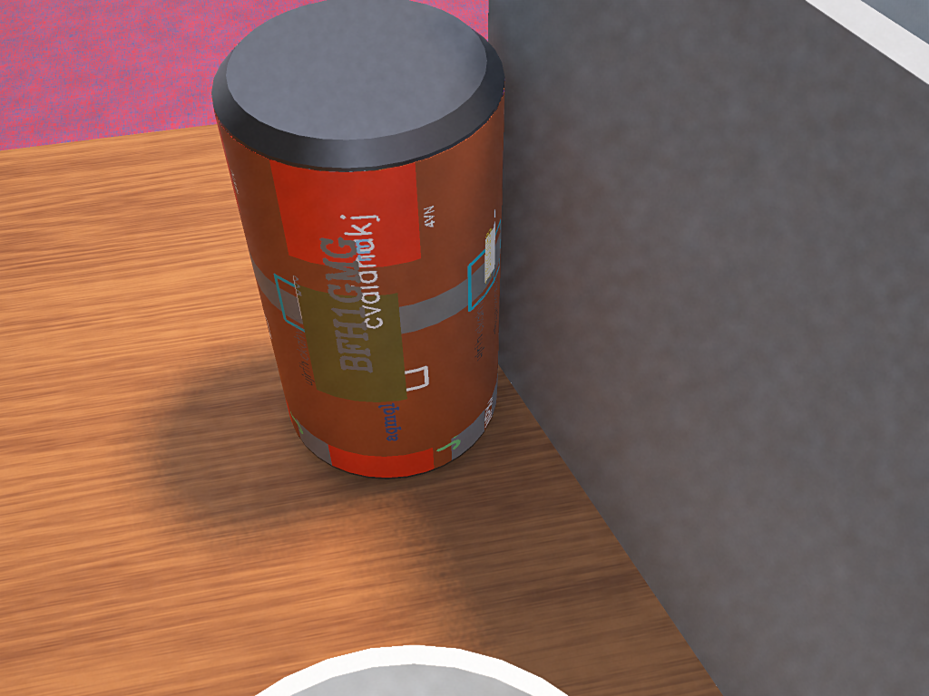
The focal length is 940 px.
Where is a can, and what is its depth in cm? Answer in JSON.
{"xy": [373, 224], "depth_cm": 20.2}
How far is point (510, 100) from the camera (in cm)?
23.1
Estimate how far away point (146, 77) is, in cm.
196.0
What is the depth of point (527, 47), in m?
0.213
